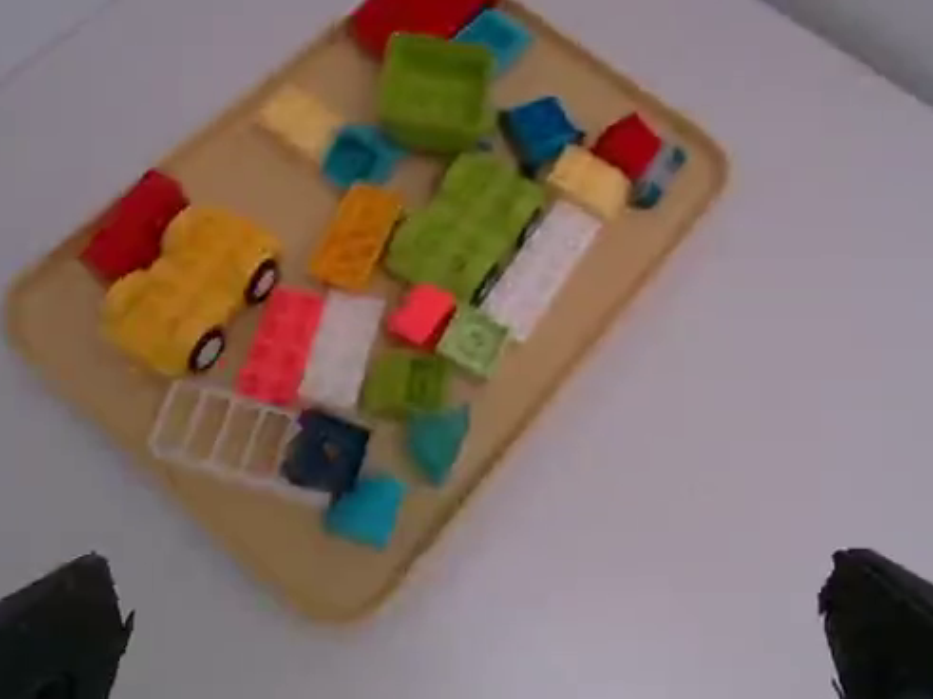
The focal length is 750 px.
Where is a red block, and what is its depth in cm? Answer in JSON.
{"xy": [124, 244], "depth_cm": 39.6}
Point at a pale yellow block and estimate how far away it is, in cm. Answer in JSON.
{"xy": [590, 181], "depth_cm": 44.6}
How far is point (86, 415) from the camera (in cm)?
38.4
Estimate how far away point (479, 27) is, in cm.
48.1
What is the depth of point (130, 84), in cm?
46.9
